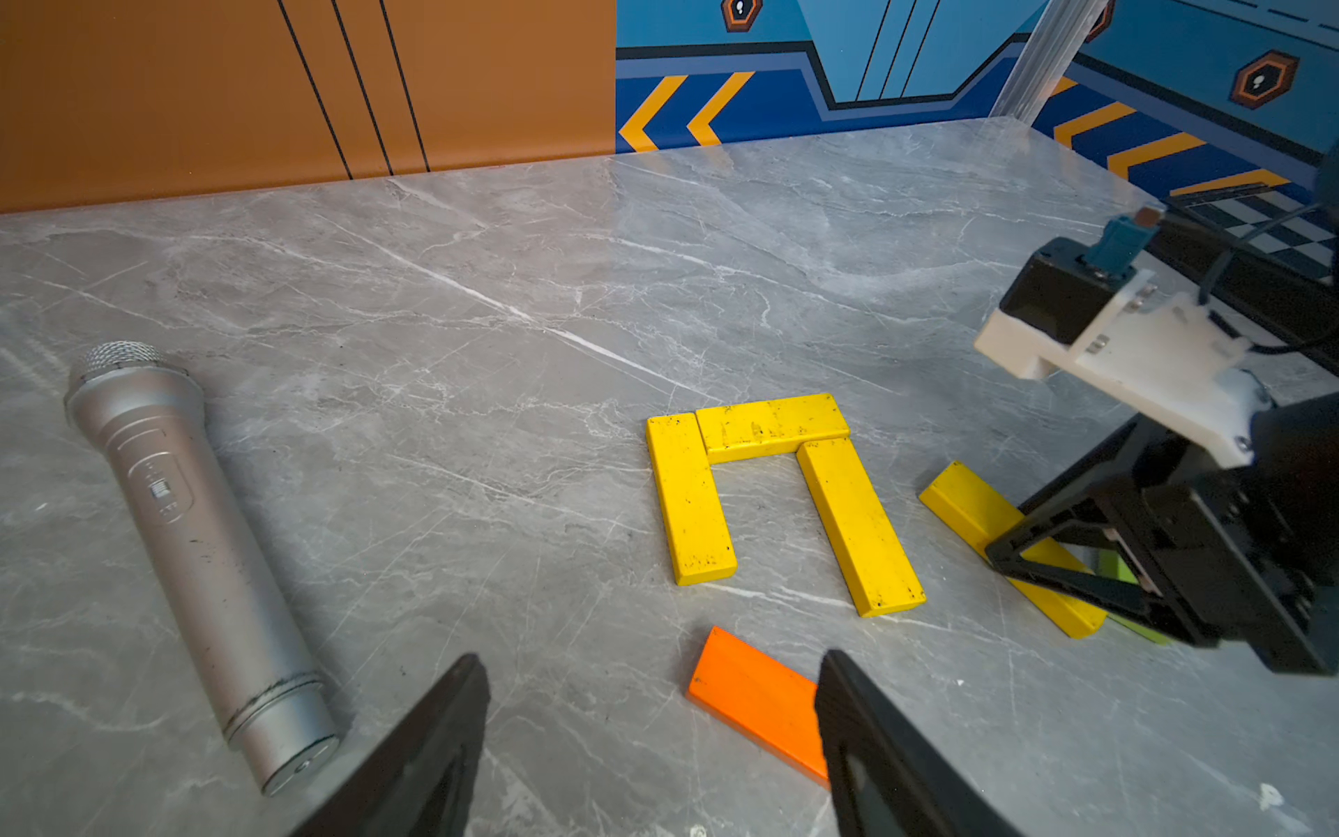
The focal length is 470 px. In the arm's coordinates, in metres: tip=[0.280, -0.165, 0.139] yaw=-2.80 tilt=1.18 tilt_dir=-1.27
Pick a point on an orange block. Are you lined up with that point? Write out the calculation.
Orange block: at (757, 699)
Where the gripper would land, going straight down: (625, 756)
Error right in the picture ≈ 0.054 m
Error up in the picture ≈ 0.017 m
Picture right, in the arm's axes = (cos(yaw), sin(yaw)) = (cos(-2.80), sin(-2.80)) = (-0.942, -0.335)
Picture up, in the arm's axes = (-sin(yaw), cos(yaw)) = (0.335, -0.942)
Move = error right × picture right + error up × picture up = 0.054 × (-0.942, -0.335) + 0.017 × (0.335, -0.942) = (-0.045, -0.034) m
New position = tip + move = (0.280, -0.165) + (-0.045, -0.034) = (0.235, -0.199) m
Length of the move = √((-0.045)² + (-0.034)²) = 0.056 m
Lined up (within 0.02 m)? 0.056 ≥ 0.02, so no
